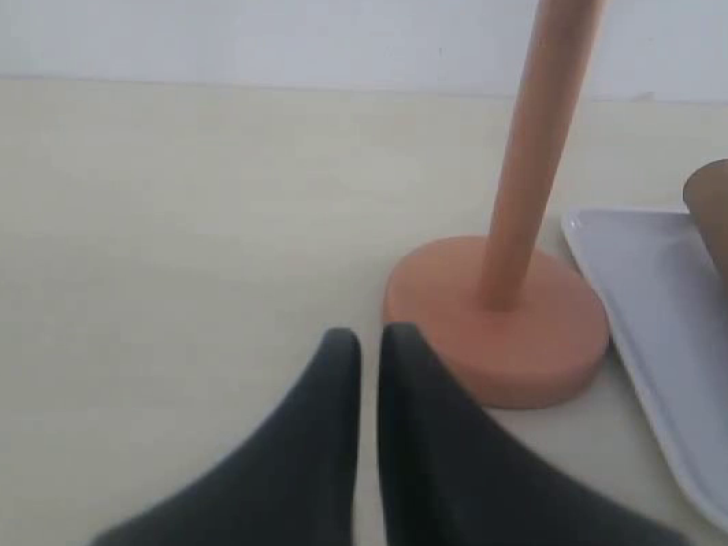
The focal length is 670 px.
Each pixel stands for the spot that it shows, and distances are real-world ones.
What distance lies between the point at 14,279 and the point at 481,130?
0.409 metres

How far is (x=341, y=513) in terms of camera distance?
0.064 meters

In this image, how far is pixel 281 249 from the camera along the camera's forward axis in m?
0.456

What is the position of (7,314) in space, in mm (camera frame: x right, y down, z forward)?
(-203, 23, 391)

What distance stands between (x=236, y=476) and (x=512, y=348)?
1.006ft

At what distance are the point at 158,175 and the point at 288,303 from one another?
184 millimetres

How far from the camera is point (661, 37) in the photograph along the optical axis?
2.142ft

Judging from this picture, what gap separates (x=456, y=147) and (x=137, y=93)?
311mm

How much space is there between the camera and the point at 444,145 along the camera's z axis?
596 mm

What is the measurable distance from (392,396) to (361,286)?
332mm

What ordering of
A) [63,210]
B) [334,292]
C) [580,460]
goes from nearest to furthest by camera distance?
[580,460]
[334,292]
[63,210]

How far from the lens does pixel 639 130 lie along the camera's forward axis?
2.108ft

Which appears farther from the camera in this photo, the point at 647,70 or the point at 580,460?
the point at 647,70

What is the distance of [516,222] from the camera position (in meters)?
0.347

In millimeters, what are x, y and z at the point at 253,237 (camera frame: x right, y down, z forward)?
(-76, -25, 466)

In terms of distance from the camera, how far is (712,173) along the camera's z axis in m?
0.466

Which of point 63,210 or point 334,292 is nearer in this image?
point 334,292

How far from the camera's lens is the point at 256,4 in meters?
0.617

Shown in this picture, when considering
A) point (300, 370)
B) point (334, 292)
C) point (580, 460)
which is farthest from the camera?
point (334, 292)

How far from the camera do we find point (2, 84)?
25.26 inches

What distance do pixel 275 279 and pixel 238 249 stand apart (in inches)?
1.65

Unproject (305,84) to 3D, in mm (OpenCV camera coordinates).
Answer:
(-59, -191, 671)

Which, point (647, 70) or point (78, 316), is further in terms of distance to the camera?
point (647, 70)
